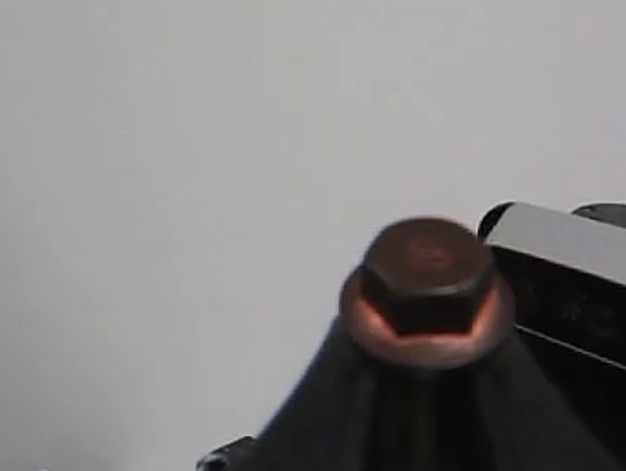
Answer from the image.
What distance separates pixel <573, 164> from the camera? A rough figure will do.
about 0.53 m
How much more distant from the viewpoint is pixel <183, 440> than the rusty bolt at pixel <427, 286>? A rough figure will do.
about 0.60 m
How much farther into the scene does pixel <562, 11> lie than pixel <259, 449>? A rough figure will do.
about 0.42 m
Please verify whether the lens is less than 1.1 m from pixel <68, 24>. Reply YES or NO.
YES
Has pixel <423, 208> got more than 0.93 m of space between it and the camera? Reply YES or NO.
NO
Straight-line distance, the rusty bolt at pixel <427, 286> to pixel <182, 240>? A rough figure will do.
about 0.55 m
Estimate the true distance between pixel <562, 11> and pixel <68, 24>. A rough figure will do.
about 0.32 m
